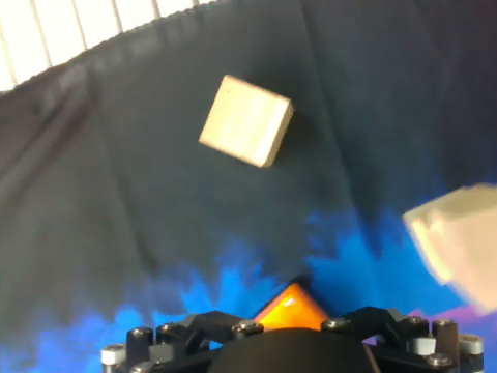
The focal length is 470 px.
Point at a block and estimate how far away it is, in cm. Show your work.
Location: (250, 115)
Edges: (234, 156), (260, 88)
Apparent size = sqrt((260 - 234)^2 + (156 - 88)^2) = 73 px
Physical size: about 6.1 cm
Depth = focal length * physical size / apparent size = 470 * 6.1 / 73 = 39.3 cm
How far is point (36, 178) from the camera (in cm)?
46.1
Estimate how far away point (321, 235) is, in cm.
45.4
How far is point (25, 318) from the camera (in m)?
0.468
